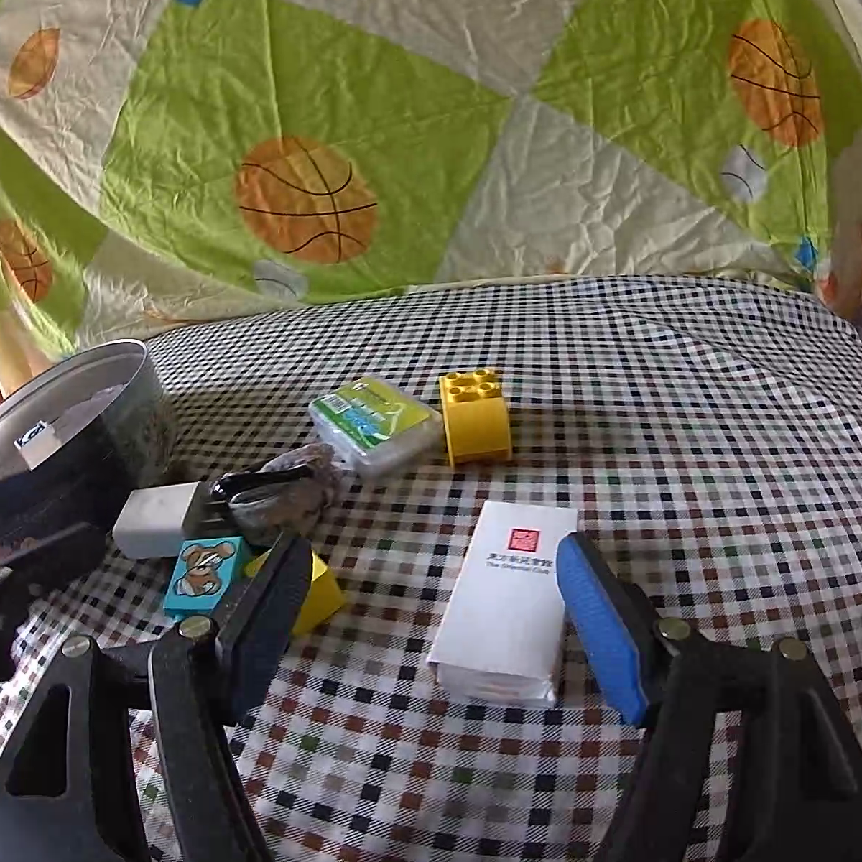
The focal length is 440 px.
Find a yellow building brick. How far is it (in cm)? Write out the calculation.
Position in the image: (475, 417)
Opposite edges: (470, 371), (481, 463)
Size in pixels = sqrt((481 - 470)**2 + (463 - 371)**2) = 93 px
Actual size ~ 5.1 cm
Depth = focal length * actual size / size in pixels = 440 * 5.1 / 93 = 24.1 cm
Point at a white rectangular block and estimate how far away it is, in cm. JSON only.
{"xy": [155, 518], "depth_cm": 18.1}
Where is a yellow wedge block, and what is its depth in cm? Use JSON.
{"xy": [324, 593], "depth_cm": 16.5}
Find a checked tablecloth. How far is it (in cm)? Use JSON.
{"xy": [751, 503], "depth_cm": 18.2}
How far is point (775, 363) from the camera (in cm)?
28.4
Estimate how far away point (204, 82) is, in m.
0.324
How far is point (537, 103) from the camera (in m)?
0.341
